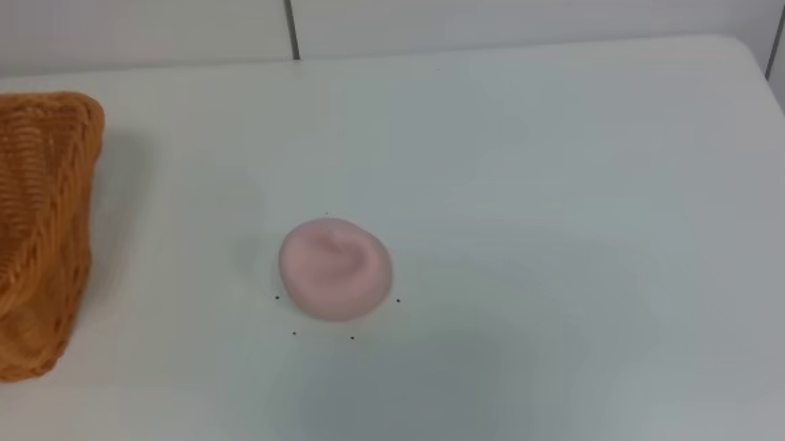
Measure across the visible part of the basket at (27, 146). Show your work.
Real size ≈ 17.2 cm
Opposite edges: (30, 95), (30, 376)
Apparent size = 376 - 95 = 281 px
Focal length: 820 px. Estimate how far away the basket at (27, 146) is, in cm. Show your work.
Depth = focal length · real size / apparent size = 820 · 17.2 / 281 = 50.2 cm
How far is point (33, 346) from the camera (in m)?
0.452
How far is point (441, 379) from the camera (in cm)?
46.4
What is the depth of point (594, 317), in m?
0.491
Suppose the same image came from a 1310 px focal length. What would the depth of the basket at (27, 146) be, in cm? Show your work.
Depth = focal length · real size / apparent size = 1310 · 17.2 / 281 = 80.2 cm
